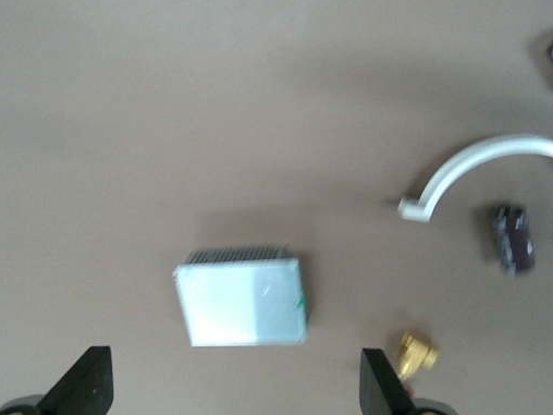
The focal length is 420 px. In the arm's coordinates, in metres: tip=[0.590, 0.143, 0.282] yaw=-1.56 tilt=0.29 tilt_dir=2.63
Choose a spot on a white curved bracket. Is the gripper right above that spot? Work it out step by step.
White curved bracket: at (482, 151)
Where the gripper would land: (293, 179)
Offset right in the image ≈ 0.169 m
Offset up in the image ≈ 0.035 m
Image right, in the arm's axes = (cos(yaw), sin(yaw)) = (cos(-1.56), sin(-1.56)) = (0.011, -1.000)
Image up, in the arm's axes = (-sin(yaw), cos(yaw)) = (1.000, 0.011)
Move = offset right · image right + offset up · image up = 0.169 · (0.011, -1.000) + 0.035 · (1.000, 0.011) = (0.037, -0.169) m
Goal = tip + move = (0.590, 0.143) + (0.037, -0.169) = (0.627, -0.026) m
Length of the move = √(0.037² + (-0.169)²) = 0.173 m
Lined up (within 0.02 m)? 0.173 ≥ 0.02, so no
